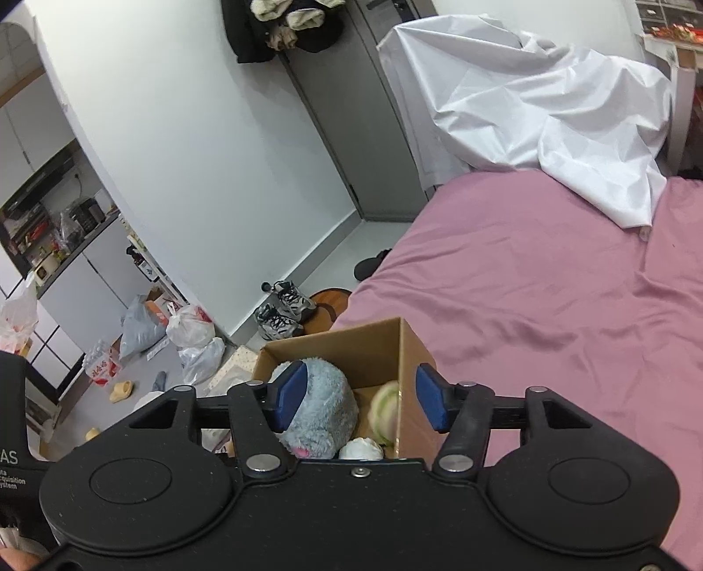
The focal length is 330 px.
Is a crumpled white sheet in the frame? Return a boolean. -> True
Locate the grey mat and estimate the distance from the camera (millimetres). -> Grey mat not found
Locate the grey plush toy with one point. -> x=321, y=408
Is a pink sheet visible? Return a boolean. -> True
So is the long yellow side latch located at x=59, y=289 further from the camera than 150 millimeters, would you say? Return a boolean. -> Not found
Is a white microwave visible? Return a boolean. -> False
